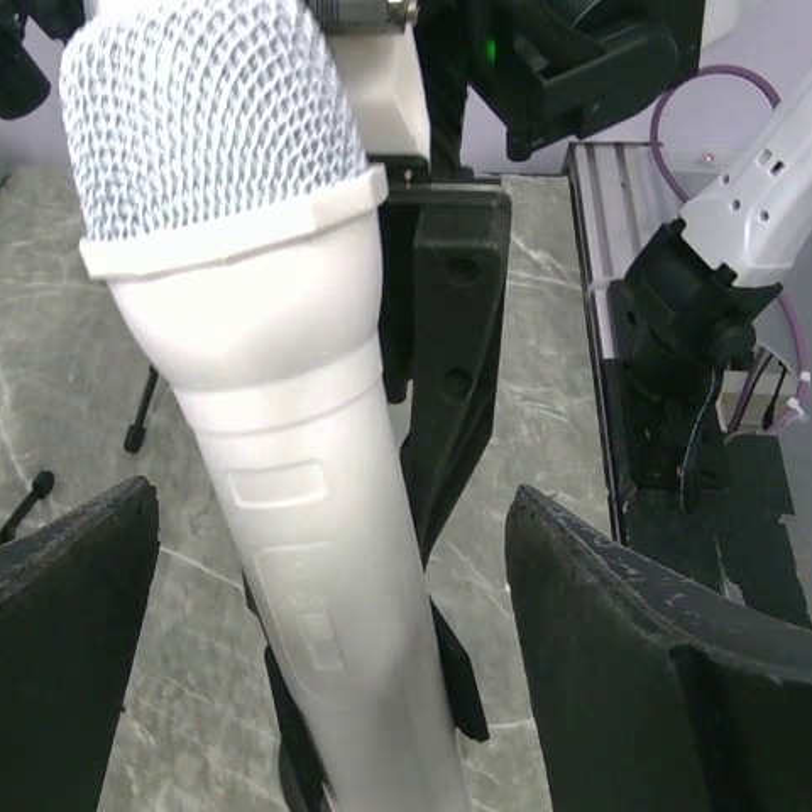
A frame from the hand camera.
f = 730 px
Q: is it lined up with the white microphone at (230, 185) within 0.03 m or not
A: no
